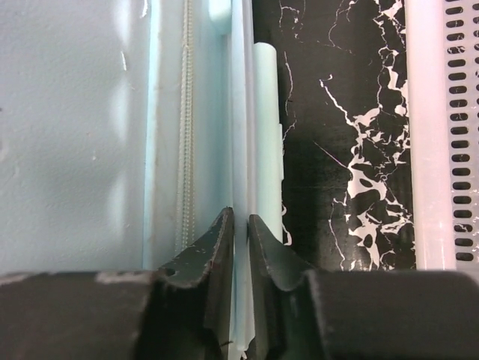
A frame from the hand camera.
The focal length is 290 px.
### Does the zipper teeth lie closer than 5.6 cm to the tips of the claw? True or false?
True

